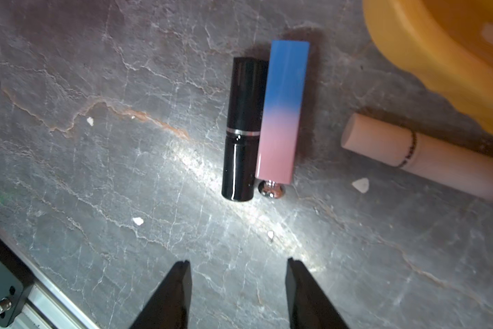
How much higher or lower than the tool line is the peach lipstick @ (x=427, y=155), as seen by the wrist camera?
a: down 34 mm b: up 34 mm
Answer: b
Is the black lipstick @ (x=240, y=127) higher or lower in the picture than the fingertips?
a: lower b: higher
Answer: b
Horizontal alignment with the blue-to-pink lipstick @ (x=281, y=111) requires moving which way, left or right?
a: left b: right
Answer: b
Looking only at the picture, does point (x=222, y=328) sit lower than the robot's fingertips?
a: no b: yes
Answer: b
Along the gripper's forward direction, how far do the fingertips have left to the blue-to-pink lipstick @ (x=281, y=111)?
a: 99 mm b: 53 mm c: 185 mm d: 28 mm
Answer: b
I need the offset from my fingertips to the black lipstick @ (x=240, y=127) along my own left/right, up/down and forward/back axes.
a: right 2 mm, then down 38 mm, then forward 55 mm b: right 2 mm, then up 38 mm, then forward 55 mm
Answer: b
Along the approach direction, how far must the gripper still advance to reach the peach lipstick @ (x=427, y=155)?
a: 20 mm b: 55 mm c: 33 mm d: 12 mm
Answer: c
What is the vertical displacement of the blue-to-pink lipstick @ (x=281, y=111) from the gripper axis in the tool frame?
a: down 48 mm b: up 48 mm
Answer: b
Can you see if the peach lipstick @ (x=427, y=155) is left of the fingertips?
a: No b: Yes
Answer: a
